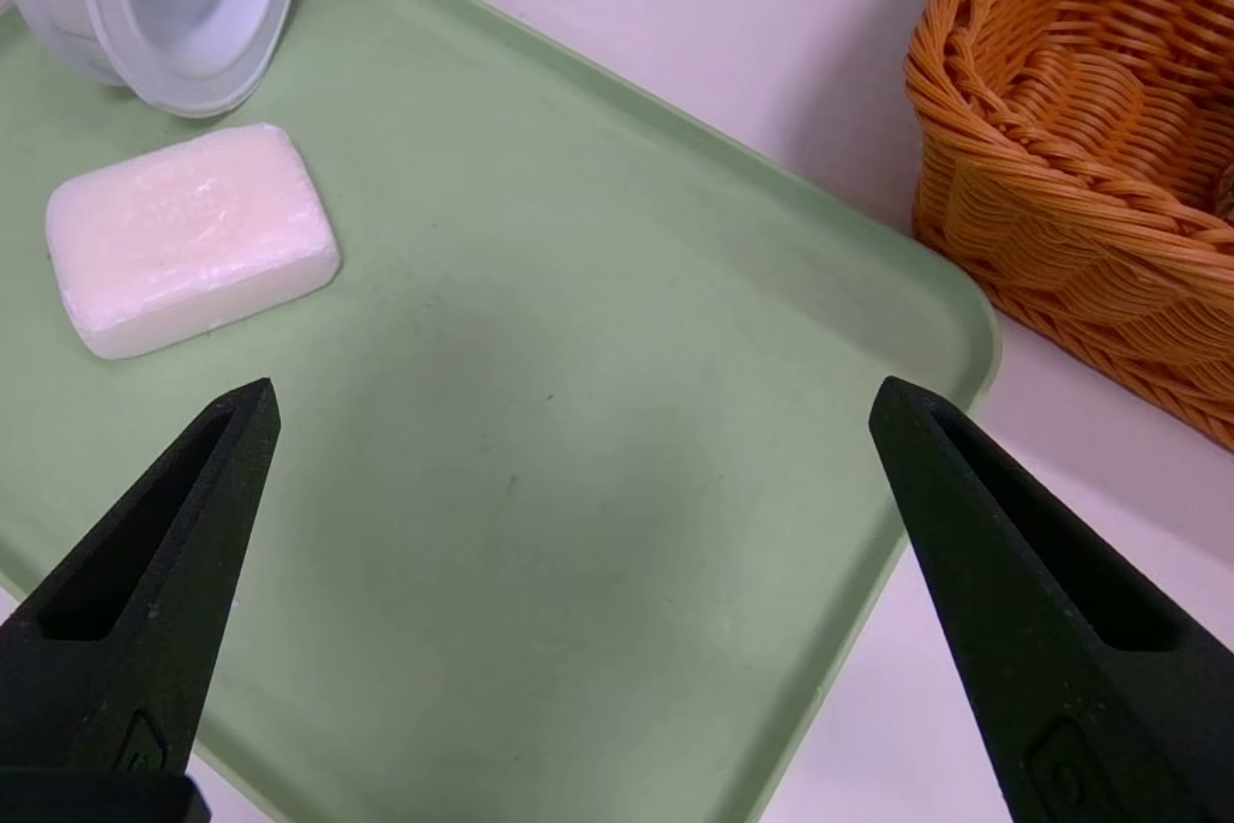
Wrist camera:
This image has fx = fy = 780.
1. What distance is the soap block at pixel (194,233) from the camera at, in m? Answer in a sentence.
From the viewpoint of this photo, the soap block at pixel (194,233) is 0.247 metres away.
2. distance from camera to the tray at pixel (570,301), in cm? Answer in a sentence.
The range from the camera to the tray at pixel (570,301) is 27.4 centimetres.
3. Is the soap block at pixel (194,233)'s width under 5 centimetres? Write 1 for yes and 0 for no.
0
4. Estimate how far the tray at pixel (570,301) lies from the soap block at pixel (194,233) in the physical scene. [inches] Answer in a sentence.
The vector from the soap block at pixel (194,233) to the tray at pixel (570,301) has a length of 4.9 inches.
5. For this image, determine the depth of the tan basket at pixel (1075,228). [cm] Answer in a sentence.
The tan basket at pixel (1075,228) sits 20.0 centimetres from the camera.
